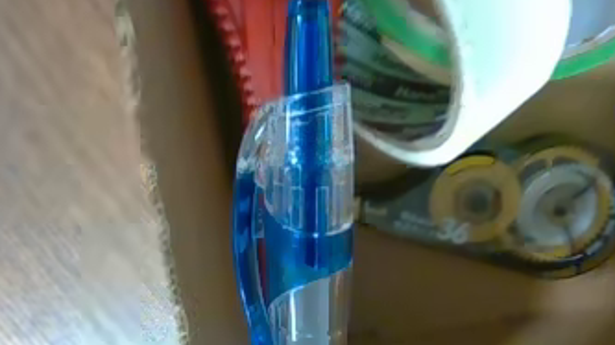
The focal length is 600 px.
* **camera depth of the blue pen seen at 303,202 (m):** 0.08
* **the spot at pixel 109,203 observed depth (m):** 0.20
* **distance camera to the spot at pixel 67,39 (m):** 0.19
* **closer one (the spot at pixel 373,137, the spot at pixel 486,307):** spot at pixel 373,137
* **distance camera to the spot at pixel 15,19 (m):** 0.18
* **the spot at pixel 106,281 depth from viewpoint (m):** 0.21
* **the spot at pixel 506,126 depth estimate (m):** 0.20
